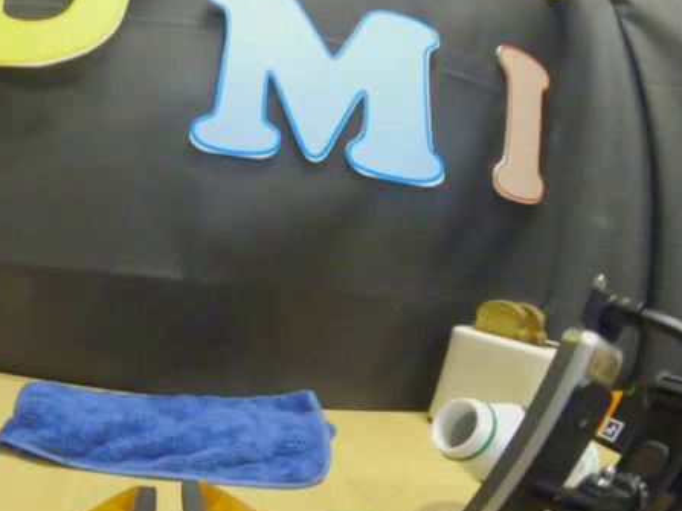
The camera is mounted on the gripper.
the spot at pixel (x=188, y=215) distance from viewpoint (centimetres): 59.8
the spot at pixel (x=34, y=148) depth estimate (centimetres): 51.7
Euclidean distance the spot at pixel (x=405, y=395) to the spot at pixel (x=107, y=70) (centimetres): 69.7
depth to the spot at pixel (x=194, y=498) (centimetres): 11.9
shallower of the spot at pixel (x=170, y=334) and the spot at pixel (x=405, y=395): spot at pixel (x=170, y=334)
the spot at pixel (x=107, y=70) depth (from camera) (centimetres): 56.5
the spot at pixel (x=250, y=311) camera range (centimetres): 62.7
